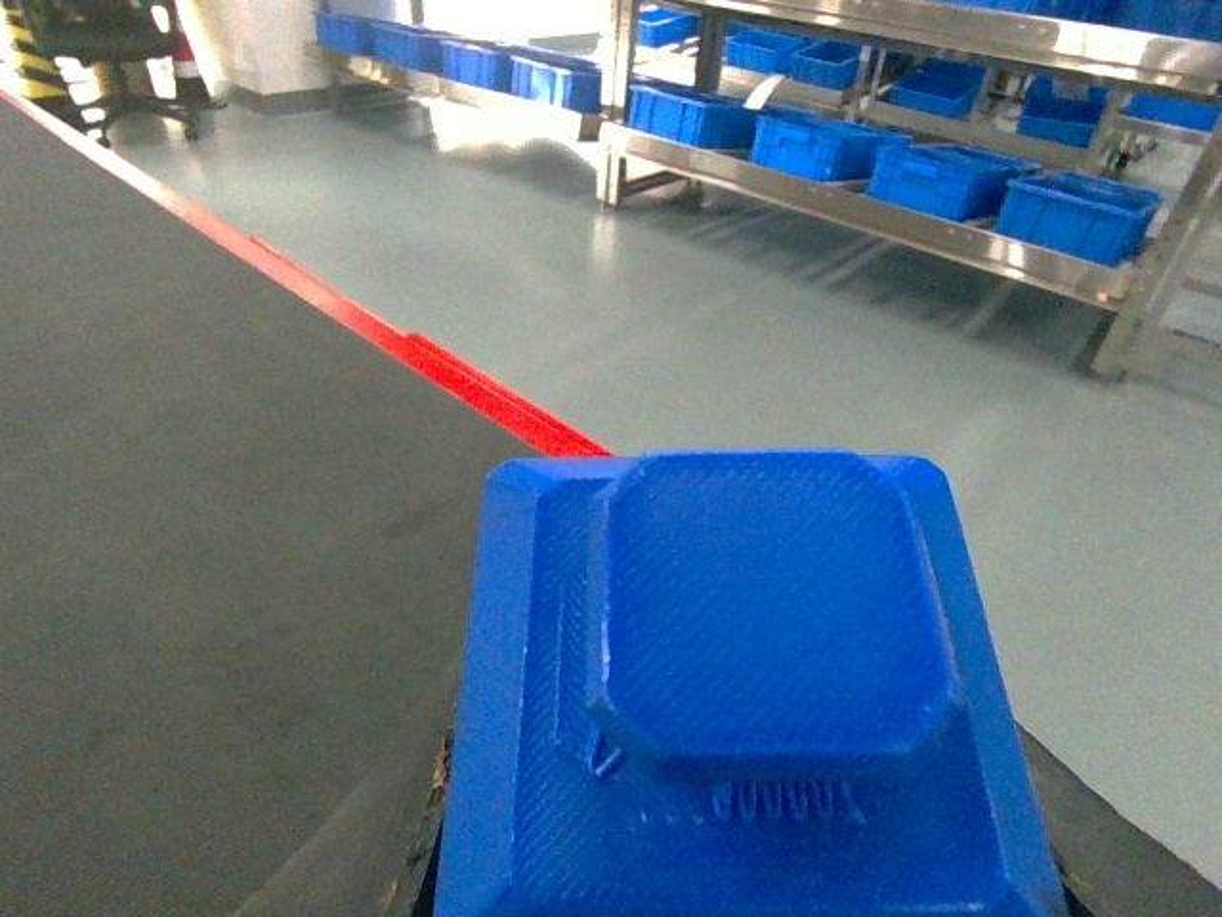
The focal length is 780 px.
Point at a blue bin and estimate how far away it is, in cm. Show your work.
Location: (1093, 218)
Endpoints: (1006, 195), (1144, 231)
Span in the image = √((1144 - 1006)² + (231 - 195)²) = 143 px
True span ≈ 38.5 cm
Depth = focal length · true span / span in the image = 780 · 38.5 / 143 = 210.0 cm
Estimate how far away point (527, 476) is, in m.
0.075
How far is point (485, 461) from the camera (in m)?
0.501
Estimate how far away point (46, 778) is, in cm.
30.7
